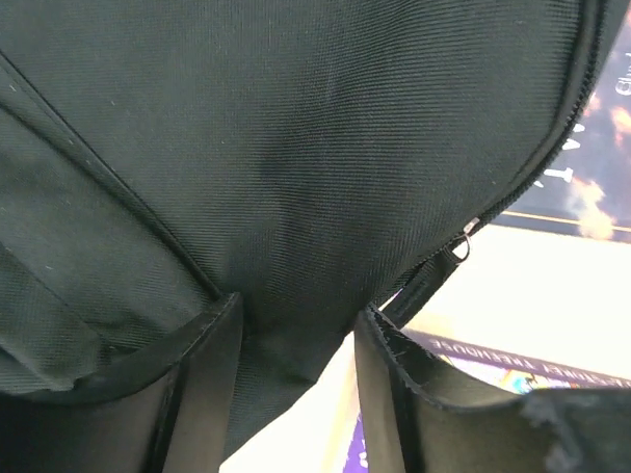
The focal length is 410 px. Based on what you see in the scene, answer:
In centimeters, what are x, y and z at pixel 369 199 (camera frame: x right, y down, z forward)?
(1.8, -1.3, 13.8)

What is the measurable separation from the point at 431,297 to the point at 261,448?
108mm

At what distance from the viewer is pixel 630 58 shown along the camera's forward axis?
0.138 m

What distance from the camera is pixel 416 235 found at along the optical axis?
137 mm

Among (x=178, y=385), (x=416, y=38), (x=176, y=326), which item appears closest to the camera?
(x=178, y=385)

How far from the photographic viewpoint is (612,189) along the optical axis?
149mm

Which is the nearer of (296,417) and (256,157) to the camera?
(256,157)

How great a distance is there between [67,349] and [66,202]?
5.8 centimetres

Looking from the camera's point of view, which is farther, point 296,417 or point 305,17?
point 296,417

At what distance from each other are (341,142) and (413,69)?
3.3cm

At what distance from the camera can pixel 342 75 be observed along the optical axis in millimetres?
138

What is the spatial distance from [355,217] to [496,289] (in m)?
0.075

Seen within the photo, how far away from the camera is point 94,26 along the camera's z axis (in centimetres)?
15.3

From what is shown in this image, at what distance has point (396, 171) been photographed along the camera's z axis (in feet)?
0.445

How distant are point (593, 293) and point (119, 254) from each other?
0.194 meters

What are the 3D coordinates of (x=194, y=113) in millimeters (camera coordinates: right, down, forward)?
(-44, -45, 149)

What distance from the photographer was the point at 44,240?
16.0cm

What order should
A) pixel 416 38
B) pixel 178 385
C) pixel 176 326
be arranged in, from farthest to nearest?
pixel 176 326 → pixel 416 38 → pixel 178 385

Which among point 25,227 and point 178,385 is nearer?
point 178,385

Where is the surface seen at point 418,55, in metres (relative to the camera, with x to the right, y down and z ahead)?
(0.033, -0.058, 0.129)

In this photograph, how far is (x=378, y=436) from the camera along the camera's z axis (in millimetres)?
94

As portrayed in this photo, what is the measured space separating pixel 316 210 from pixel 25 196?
11.6 centimetres

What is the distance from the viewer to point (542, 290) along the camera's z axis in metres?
0.168
